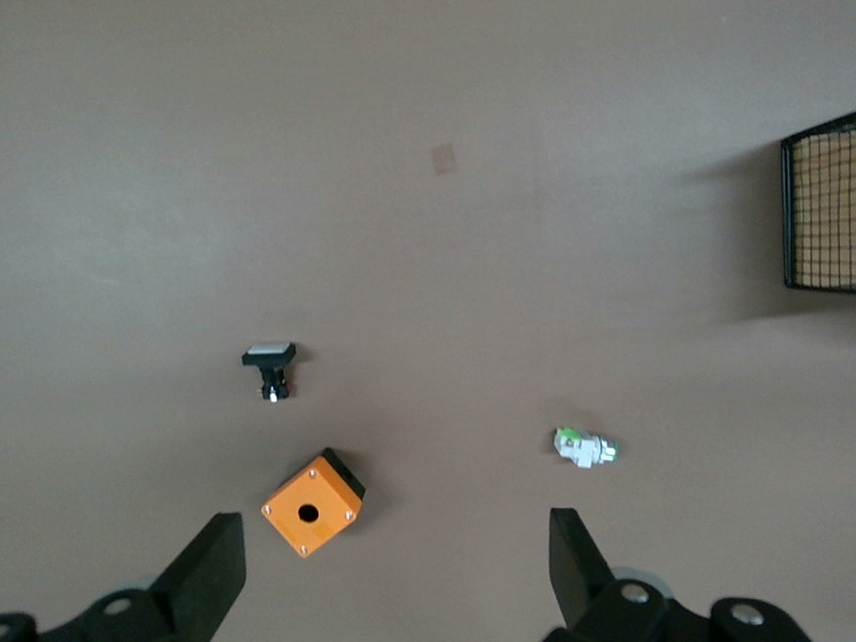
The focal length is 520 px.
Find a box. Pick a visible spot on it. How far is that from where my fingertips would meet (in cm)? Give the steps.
Where the fingertips would meet: at (399, 522), depth ≈ 16.4 cm
Box: at (310, 503), depth ≈ 53.0 cm
Forward = object depth − fingertip depth = 53.0 − 16.4 = 36.6 cm
Right of the fingertips ≈ -11.4 cm
Down from the fingertips ≈ 11.9 cm
Straight-line distance = √(forward² + right² + down²) = √(36.6² + (-11.4)² + 11.9²) = 40.1 cm
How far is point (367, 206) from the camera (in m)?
0.552
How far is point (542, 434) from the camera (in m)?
0.580
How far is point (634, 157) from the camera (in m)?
0.535
